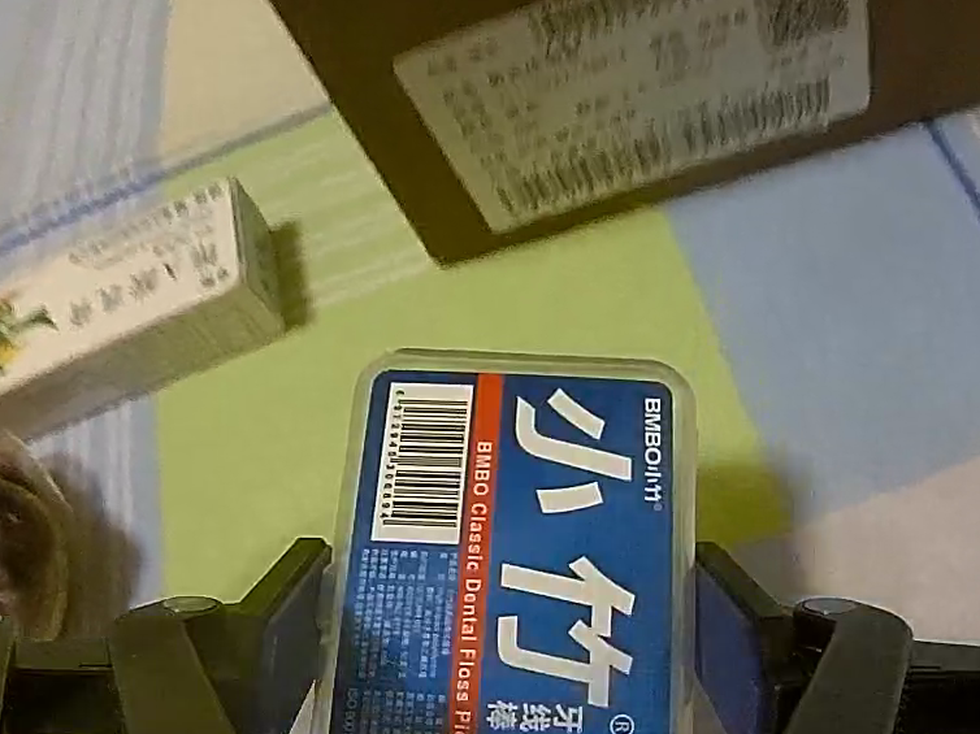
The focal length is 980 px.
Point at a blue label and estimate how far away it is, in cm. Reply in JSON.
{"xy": [506, 635], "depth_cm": 12.1}
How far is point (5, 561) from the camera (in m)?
0.209
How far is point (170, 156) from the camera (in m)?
0.313
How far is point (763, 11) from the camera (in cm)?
19.7
